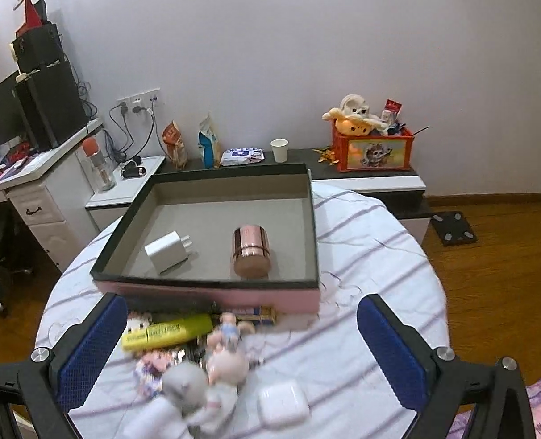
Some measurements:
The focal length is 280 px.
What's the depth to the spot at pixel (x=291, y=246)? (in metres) 0.376
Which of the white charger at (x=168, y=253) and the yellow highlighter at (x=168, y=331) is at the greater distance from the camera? white charger
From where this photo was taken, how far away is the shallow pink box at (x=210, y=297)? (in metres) 0.284
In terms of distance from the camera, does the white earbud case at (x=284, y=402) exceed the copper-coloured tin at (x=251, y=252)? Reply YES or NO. NO
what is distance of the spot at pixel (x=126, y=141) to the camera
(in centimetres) 125.4
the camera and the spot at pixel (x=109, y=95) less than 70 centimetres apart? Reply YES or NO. NO
